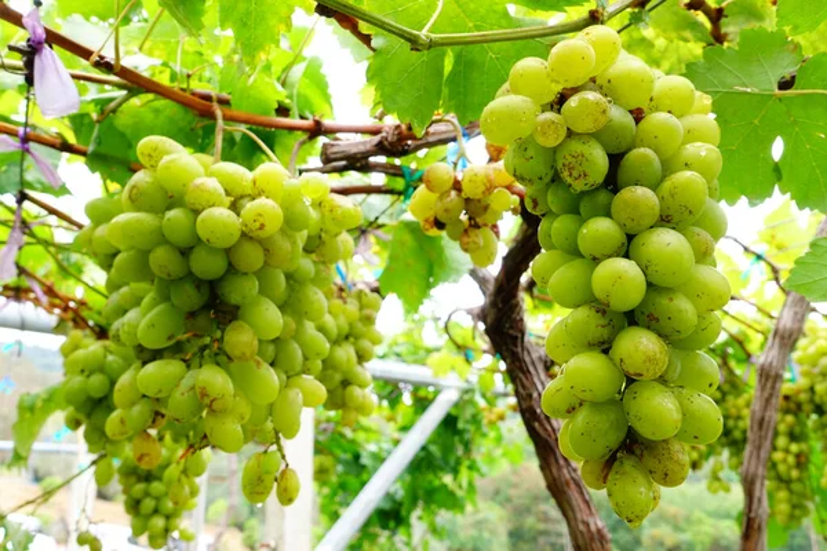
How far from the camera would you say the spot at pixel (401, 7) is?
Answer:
Roughly 52.0 cm from the viewpoint.
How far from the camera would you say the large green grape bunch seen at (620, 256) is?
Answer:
Roughly 41.2 cm from the viewpoint.
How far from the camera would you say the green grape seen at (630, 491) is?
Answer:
Roughly 37.2 cm from the viewpoint.
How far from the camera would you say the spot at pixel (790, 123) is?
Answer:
Roughly 57.6 cm from the viewpoint.
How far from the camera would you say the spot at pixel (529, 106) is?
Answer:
Roughly 41.9 cm from the viewpoint.
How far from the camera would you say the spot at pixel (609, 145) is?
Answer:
Roughly 42.4 cm from the viewpoint.
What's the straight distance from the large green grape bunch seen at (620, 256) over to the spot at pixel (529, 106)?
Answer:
They're about 7.1 cm apart.
